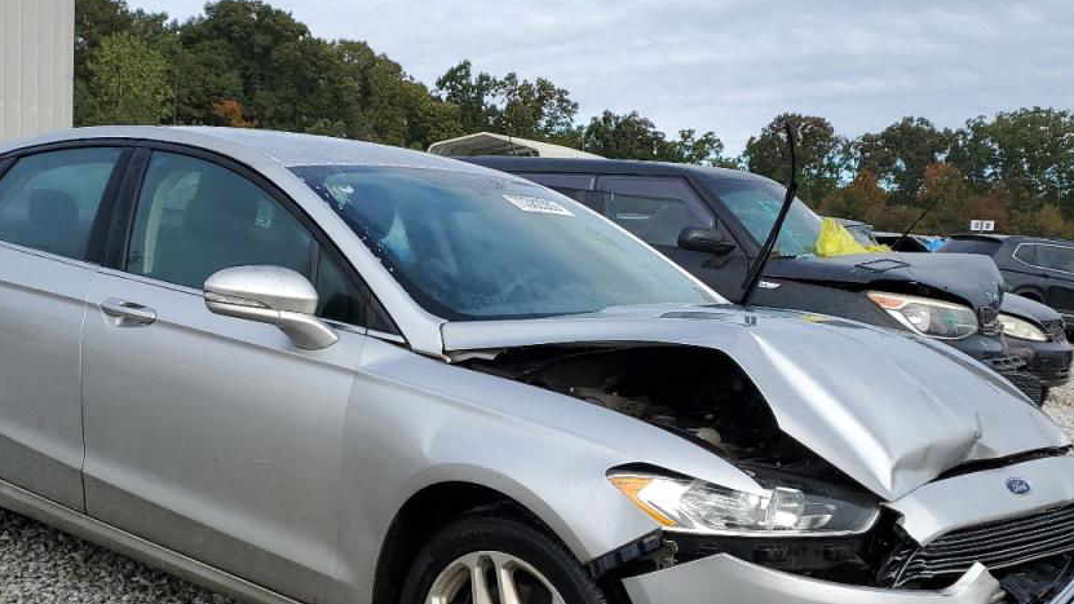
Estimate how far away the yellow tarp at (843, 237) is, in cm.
829.7
